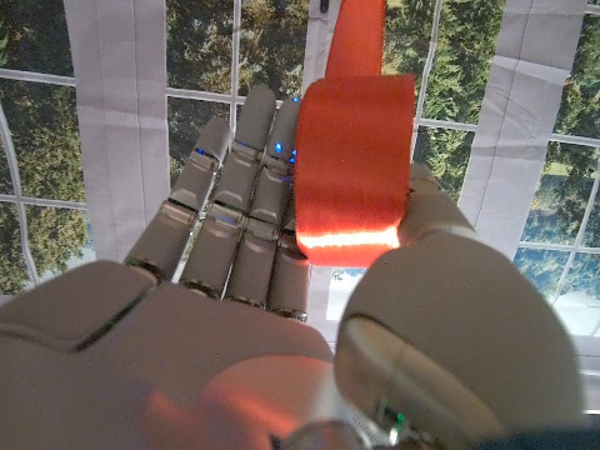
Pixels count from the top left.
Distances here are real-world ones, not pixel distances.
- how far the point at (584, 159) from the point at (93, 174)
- 0.941 meters
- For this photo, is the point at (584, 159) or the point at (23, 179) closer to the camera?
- the point at (23, 179)
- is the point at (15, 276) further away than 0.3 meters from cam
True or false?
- true
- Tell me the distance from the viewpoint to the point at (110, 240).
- 0.532 meters
